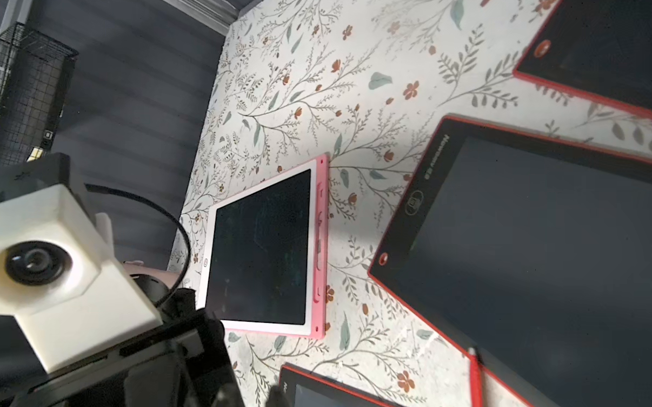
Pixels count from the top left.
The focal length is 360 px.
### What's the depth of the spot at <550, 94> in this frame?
10.8 inches.

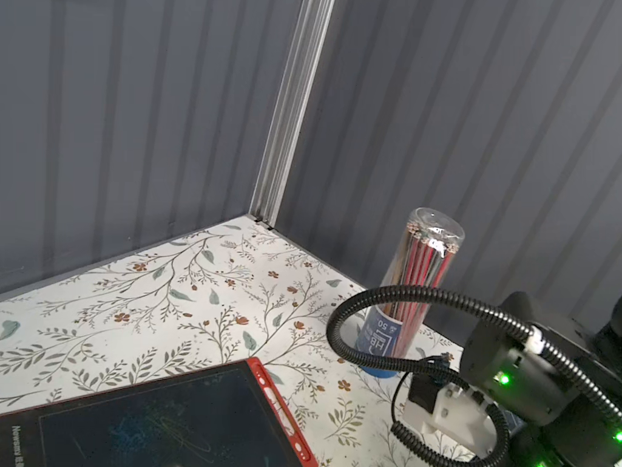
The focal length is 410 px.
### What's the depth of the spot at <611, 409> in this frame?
8.5 inches.

